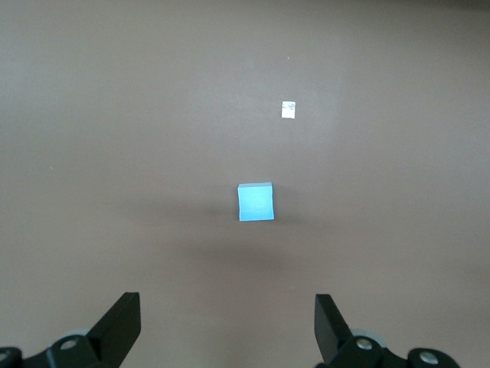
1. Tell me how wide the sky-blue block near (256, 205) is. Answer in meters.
Roughly 0.058 meters.
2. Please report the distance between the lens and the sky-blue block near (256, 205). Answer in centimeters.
I'd estimate 52.7 centimeters.
